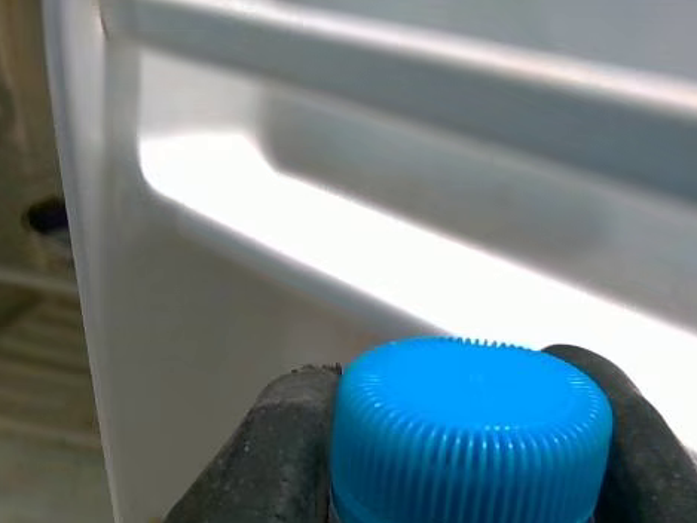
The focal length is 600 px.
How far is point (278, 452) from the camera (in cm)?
6.6
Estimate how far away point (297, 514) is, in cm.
6.0
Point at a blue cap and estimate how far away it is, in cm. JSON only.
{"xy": [473, 446], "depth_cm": 5.9}
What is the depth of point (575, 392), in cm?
6.9
